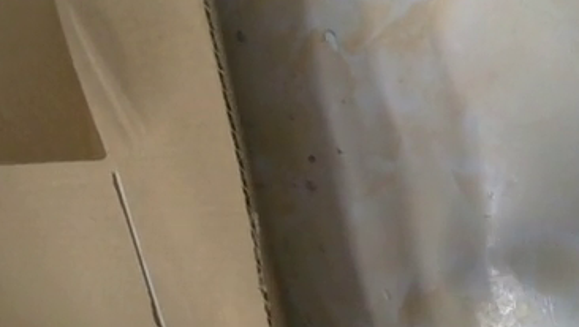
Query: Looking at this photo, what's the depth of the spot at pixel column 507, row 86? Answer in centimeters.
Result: About 14.2 cm.
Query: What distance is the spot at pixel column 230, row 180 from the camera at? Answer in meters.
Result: About 0.208 m.
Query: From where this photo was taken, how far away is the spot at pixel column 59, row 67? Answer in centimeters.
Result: About 22.9 cm.
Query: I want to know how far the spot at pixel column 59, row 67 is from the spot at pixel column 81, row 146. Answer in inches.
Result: About 1.0 in.
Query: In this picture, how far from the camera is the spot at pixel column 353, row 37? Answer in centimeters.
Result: About 16.6 cm.
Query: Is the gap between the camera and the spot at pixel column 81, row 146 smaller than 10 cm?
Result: Nope.
